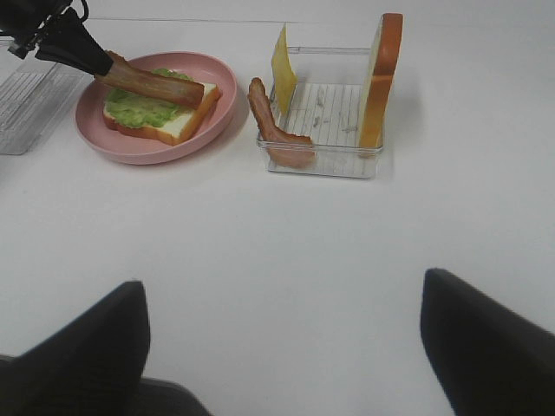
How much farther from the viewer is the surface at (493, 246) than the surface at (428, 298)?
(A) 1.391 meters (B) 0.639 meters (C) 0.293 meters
(C) 0.293 meters
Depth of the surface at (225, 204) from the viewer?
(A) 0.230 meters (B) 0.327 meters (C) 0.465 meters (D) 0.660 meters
(C) 0.465 meters
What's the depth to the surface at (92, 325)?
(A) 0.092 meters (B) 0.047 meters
(A) 0.092 meters
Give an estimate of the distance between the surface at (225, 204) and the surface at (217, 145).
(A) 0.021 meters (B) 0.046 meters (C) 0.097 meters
(C) 0.097 meters
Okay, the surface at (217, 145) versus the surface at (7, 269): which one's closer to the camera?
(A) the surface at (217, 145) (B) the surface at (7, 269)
(B) the surface at (7, 269)
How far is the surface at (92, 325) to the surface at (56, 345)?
0.008 meters
